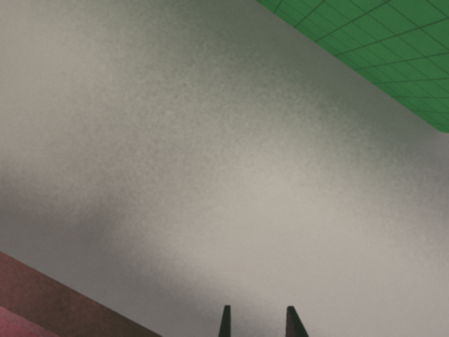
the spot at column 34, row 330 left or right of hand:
left
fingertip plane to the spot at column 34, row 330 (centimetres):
2
